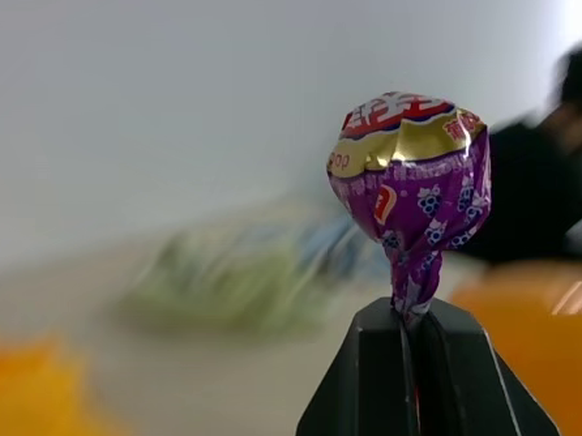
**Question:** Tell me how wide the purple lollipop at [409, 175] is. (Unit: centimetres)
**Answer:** Around 2.4 centimetres across.

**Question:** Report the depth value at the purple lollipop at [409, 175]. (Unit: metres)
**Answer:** Maybe 0.081 metres.

